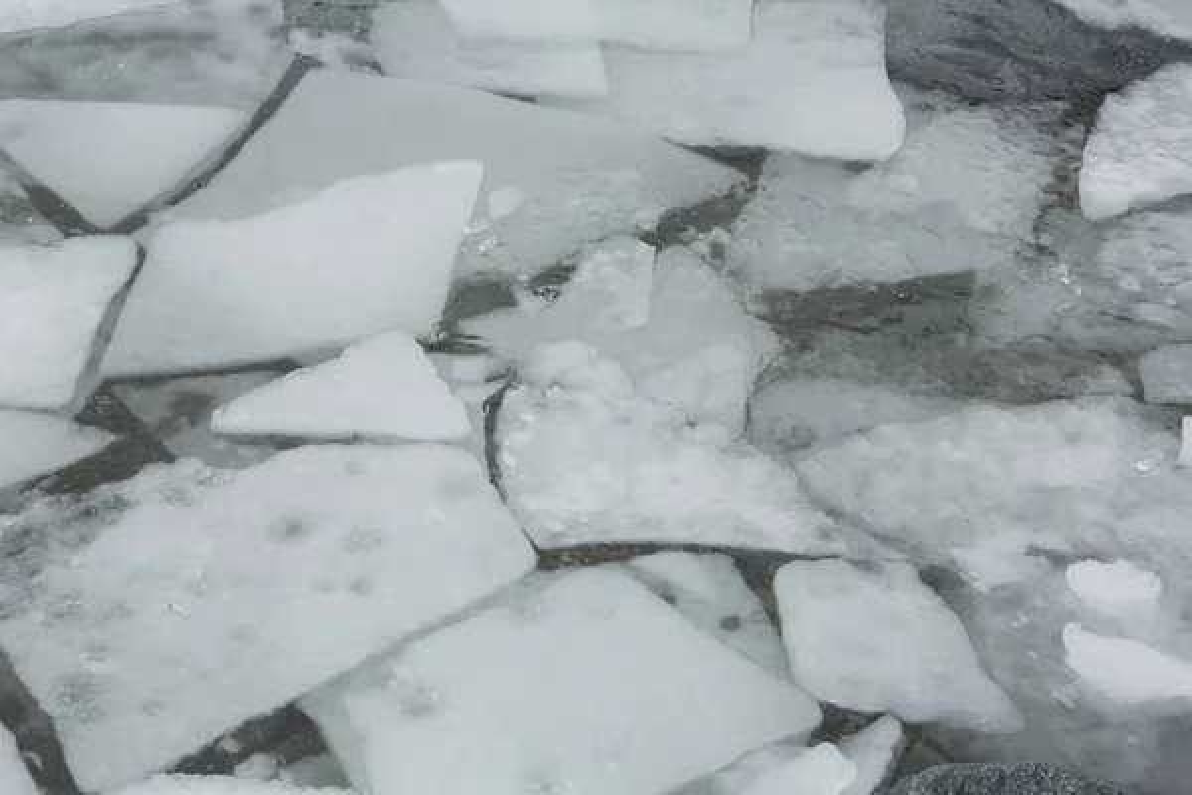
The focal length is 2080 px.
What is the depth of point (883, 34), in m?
4.826
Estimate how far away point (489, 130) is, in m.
4.545
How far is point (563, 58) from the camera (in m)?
4.731
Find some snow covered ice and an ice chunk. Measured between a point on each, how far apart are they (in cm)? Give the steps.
Snow covered ice: pixel (297, 275), depth ≈ 416.7 cm
Ice chunk: pixel (481, 130), depth ≈ 454.5 cm
Gap in the image plane ≈ 48.7 cm
Depth gap = 454.5 - 416.7 = 37.8 cm
Distance = sqrt(gap in the image plane^2 + depth gap^2) = sqrt(48.7^2 + 37.8^2) = 61.6 cm
